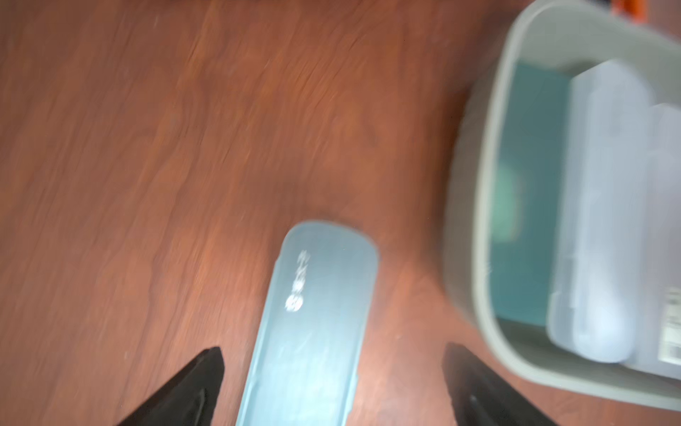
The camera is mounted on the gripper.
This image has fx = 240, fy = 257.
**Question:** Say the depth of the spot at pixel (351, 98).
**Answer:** About 20.5 cm.

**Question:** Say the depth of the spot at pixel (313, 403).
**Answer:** About 17.5 cm.

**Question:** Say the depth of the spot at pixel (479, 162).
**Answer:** About 15.7 cm.

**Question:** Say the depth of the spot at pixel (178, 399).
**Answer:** About 6.6 cm.

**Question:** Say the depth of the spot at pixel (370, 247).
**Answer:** About 18.7 cm.

